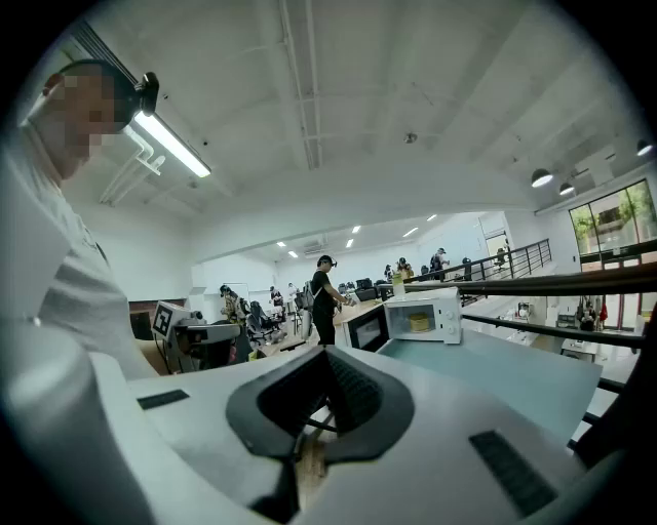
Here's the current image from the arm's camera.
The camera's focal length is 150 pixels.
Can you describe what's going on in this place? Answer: This is a wide fisheye view of a bright, busy indoor workspace with a high white ceiling. Someone with a blurred face and head-worn gear is close by on the left, while a person in dark clothes stands at a table and others are further back. A white microwave-like appliance sits on a pale table near a dark railing, and tall windows on the right show greenery outside.
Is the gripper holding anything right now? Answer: No, it looks empty.
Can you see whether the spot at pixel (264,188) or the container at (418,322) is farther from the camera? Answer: spot at pixel (264,188)
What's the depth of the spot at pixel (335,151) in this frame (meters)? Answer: 2.39
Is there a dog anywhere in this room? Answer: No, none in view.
